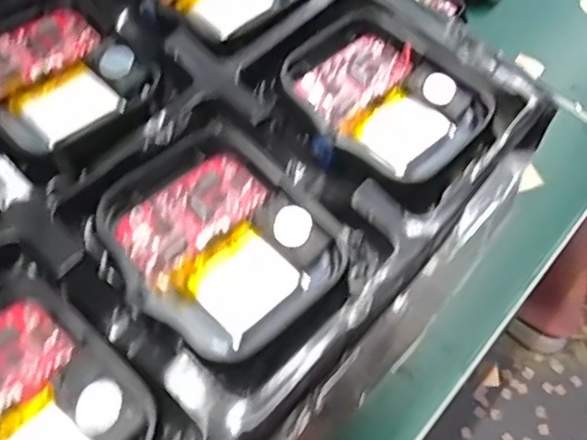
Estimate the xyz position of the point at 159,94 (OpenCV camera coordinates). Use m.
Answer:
(-0.030, -0.028, 0.133)

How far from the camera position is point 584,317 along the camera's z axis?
1.079 m

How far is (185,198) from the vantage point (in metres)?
0.121

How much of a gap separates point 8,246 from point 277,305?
5.2 centimetres

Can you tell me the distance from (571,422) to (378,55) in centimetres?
98.3

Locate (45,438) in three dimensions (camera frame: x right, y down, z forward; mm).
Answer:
(-41, 36, 98)

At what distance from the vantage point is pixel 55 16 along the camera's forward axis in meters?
0.141

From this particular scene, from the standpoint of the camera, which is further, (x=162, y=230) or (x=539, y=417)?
(x=539, y=417)

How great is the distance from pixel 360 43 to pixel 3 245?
0.092 metres

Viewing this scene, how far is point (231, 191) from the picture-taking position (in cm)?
12.4

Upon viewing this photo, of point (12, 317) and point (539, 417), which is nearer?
point (12, 317)

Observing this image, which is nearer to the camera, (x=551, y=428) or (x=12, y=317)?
(x=12, y=317)

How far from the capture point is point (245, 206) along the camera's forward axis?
4.85 inches

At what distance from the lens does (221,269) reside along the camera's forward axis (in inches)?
4.58

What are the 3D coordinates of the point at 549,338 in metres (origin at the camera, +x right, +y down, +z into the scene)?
(0.425, 0.197, 1.009)

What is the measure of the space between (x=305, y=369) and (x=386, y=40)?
84 millimetres

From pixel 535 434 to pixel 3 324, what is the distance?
986 mm

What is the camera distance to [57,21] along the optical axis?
141 millimetres

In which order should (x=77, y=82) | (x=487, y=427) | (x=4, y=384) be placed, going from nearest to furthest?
(x=4, y=384) < (x=77, y=82) < (x=487, y=427)

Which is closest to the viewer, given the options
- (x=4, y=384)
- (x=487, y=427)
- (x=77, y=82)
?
(x=4, y=384)

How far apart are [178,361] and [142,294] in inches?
0.56

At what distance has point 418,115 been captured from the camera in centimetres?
13.9

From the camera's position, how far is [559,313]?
3.163 ft
